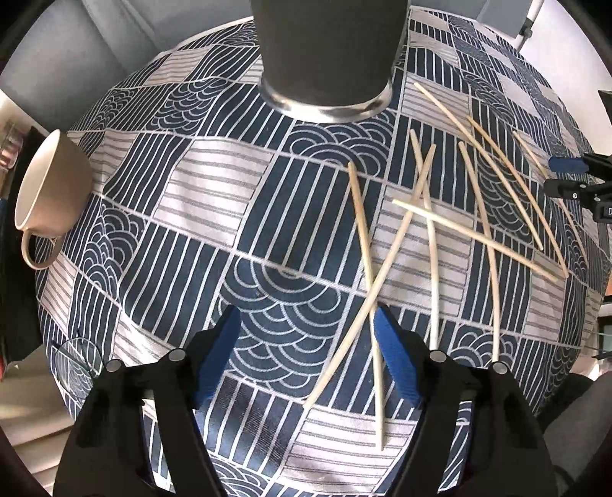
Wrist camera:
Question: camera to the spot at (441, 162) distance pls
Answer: The spot at (441, 162) sits about 5.9 inches away.

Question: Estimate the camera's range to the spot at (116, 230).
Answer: 5.8 inches or so.

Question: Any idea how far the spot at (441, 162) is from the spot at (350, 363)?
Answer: About 6.2 inches apart.

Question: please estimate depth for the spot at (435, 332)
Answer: 4.9 inches from the camera.

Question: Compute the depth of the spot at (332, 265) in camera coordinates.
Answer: Roughly 5.4 inches.

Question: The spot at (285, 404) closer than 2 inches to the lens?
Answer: No.

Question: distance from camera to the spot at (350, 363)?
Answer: I'd say 4.9 inches.

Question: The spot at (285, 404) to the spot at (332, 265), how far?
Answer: About 3.6 inches.

